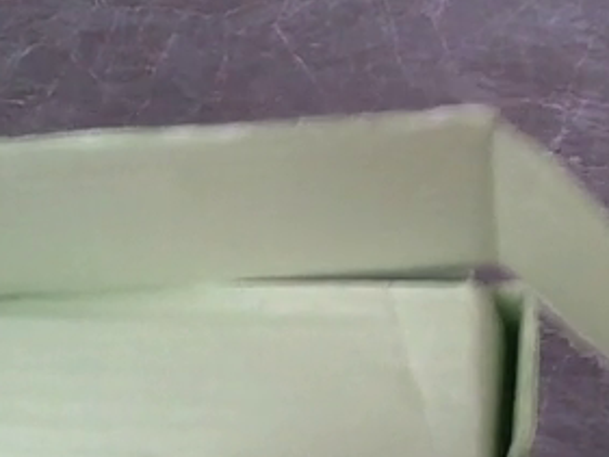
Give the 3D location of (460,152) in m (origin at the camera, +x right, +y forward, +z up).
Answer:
(0.016, 0.087, 0.008)

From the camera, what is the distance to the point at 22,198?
0.342 feet

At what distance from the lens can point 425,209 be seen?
3.72 inches

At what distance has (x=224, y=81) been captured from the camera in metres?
0.27

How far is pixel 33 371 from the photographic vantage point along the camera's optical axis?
11.7 cm

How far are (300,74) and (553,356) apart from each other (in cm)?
11.6

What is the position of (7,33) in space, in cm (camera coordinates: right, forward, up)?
(-9.6, 29.7, 6.3)

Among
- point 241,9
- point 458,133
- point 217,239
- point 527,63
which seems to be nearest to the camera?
point 458,133

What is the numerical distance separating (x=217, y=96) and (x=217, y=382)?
16.7cm

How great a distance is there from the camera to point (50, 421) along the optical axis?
11.4 centimetres

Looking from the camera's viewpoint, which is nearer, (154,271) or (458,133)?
(458,133)

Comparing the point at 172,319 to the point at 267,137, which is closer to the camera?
the point at 267,137

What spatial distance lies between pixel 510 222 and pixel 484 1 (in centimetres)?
18.3

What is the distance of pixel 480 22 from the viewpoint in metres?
0.26

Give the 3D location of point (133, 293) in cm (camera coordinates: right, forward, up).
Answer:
(-2.2, 11.7, -0.9)

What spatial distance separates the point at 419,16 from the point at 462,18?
1.3 cm

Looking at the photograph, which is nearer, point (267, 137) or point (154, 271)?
point (267, 137)

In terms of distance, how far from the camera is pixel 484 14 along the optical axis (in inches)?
10.13

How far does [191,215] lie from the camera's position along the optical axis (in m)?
0.10

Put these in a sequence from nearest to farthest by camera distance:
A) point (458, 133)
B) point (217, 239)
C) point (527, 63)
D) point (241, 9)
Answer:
point (458, 133) → point (217, 239) → point (527, 63) → point (241, 9)

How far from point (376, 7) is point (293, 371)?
184 mm

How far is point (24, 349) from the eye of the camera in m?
0.12

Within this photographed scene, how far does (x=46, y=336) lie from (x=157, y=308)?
0.02 m
